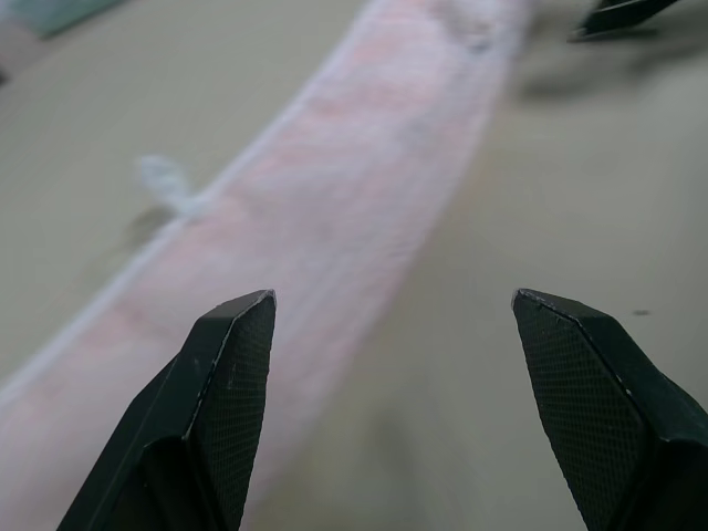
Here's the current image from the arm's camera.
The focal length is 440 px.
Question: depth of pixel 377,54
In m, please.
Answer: 0.28 meters.

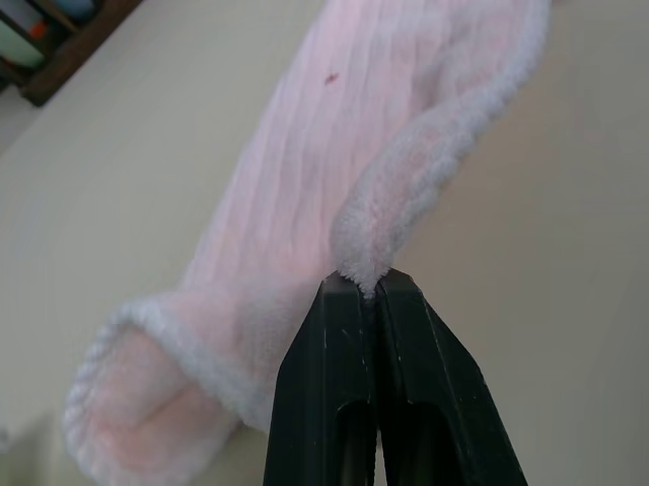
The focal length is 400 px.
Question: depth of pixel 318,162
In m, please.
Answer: 0.18 meters.

